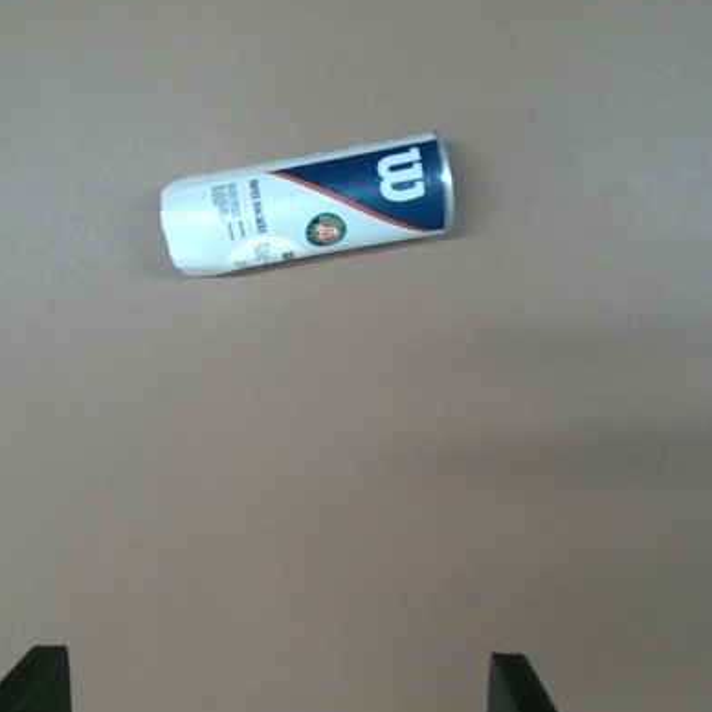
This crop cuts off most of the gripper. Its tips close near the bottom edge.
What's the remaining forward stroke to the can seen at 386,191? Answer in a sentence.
Depth-wise, along the approach, the can seen at 386,191 lies in front of the fingers by 35.9 cm.

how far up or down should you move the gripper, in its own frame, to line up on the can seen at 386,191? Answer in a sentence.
The up/down move of the end effector in its own frame that lines it up with the can seen at 386,191 is 19.7 cm up.

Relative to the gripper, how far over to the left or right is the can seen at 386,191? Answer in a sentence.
The left/right gap between the gripper fingers and the can seen at 386,191 measures 5.3 cm to the right.

